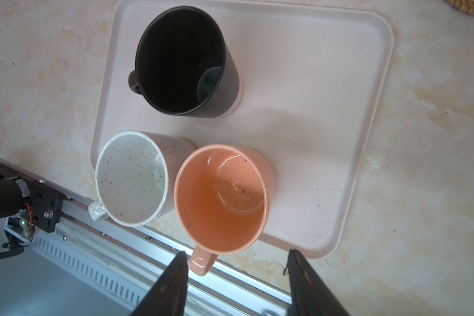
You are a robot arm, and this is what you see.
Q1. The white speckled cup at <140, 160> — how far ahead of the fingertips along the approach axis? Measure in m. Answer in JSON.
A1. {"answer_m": 0.17}

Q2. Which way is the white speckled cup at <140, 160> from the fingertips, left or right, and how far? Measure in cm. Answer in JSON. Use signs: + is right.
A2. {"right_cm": -13}

